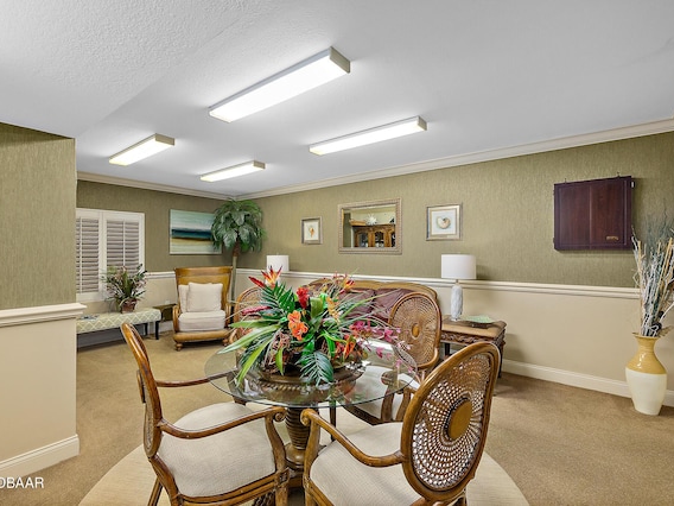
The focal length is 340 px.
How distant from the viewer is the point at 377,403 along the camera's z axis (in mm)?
2034

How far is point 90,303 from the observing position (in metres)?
4.98

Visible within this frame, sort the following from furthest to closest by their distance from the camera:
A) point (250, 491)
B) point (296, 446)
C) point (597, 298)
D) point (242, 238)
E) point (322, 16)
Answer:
point (242, 238) → point (597, 298) → point (296, 446) → point (322, 16) → point (250, 491)

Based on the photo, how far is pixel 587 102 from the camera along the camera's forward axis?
106 inches

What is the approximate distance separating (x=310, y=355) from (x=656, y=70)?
2.79 m

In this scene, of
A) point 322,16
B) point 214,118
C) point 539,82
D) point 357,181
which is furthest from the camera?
point 357,181

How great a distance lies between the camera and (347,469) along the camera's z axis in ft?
4.31

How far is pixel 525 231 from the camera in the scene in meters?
3.78

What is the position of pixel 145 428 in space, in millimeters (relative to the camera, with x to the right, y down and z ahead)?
(-841, 765, 1457)

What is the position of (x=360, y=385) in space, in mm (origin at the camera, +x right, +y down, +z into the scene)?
(109, 644, 1654)

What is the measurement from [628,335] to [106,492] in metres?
4.31

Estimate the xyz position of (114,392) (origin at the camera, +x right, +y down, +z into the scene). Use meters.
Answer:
(-2.15, 1.34, 3.20)

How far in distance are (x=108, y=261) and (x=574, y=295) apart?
6227 mm

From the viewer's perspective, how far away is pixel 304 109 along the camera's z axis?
271cm

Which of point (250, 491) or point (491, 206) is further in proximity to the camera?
point (491, 206)

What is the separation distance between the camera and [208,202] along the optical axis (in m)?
6.56

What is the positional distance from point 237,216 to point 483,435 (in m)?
5.55

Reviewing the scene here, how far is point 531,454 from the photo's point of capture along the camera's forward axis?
7.66ft

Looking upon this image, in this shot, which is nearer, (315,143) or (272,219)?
(315,143)

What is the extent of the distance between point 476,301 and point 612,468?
205 centimetres

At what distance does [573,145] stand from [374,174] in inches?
92.1

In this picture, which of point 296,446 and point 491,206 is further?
point 491,206

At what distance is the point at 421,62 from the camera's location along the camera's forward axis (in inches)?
81.6
